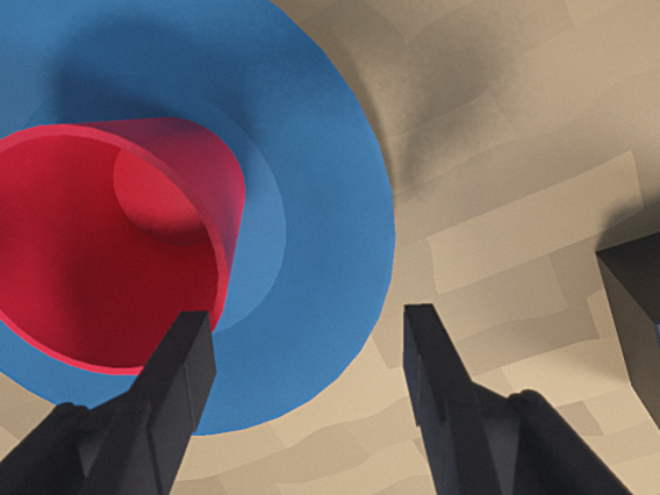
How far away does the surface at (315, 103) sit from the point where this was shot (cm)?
20.5 centimetres
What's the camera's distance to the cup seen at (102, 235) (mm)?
226 millimetres
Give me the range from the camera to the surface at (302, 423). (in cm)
29.8 centimetres
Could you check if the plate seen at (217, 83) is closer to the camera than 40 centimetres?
yes
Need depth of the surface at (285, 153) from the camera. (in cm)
22.4 centimetres
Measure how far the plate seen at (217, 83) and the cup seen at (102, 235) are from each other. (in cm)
8.2 centimetres
